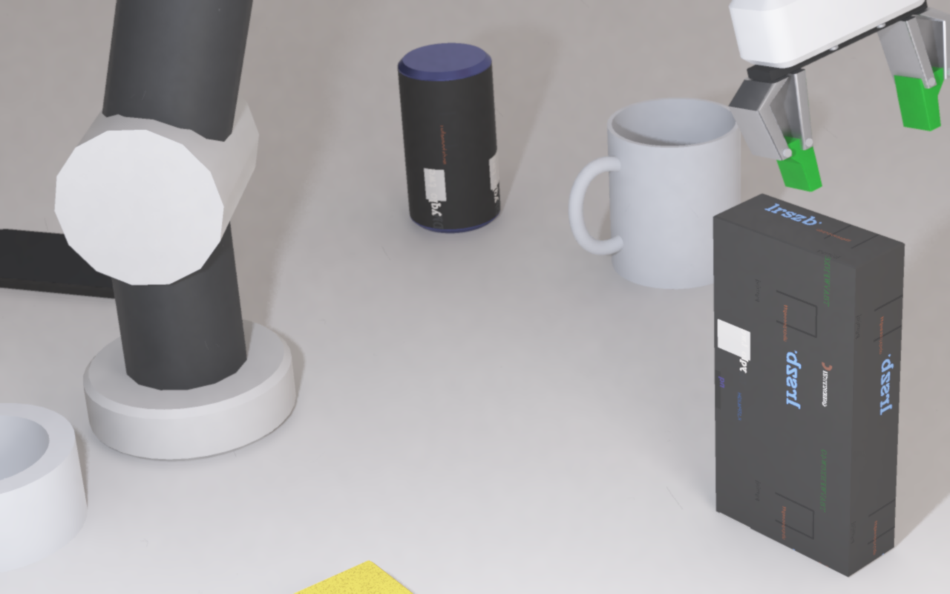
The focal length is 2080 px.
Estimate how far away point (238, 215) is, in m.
1.531
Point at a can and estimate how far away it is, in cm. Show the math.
Position in the image: (450, 136)
Edges: (442, 43), (458, 232)
Apparent size = √((458 − 442)² + (232 − 43)²) = 190 px
Real size ≈ 13.4 cm
Depth = focal length × real size ÷ apparent size = 2080 × 13.4 ÷ 190 = 146.7 cm
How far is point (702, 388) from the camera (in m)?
1.261
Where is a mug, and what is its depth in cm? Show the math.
Position in the image: (663, 189)
Edges: (627, 279), (689, 98)
Apparent size = √((689 − 627)² + (279 − 98)²) = 191 px
Real size ≈ 13.1 cm
Depth = focal length × real size ÷ apparent size = 2080 × 13.1 ÷ 191 = 142.7 cm
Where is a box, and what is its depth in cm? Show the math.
Position in the image: (807, 379)
Edges: (797, 551), (809, 209)
Apparent size = √((809 − 797)² + (551 − 209)²) = 342 px
Real size ≈ 18.4 cm
Depth = focal length × real size ÷ apparent size = 2080 × 18.4 ÷ 342 = 111.9 cm
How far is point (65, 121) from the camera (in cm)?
172.3
